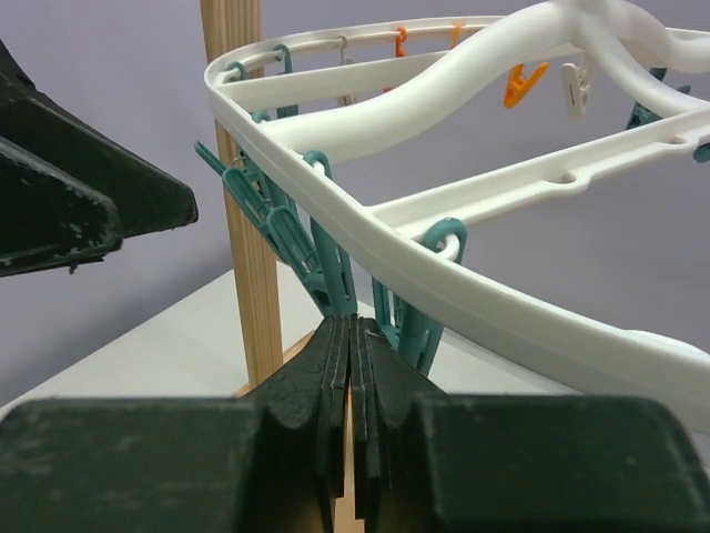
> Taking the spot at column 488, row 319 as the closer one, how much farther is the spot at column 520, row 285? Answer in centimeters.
51.9 centimeters
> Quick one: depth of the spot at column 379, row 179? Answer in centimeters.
70.1 centimeters
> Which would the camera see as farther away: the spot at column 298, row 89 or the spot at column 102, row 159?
The spot at column 298, row 89
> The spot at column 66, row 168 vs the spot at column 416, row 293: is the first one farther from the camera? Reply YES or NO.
YES
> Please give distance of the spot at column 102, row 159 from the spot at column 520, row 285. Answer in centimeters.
56.9 centimeters
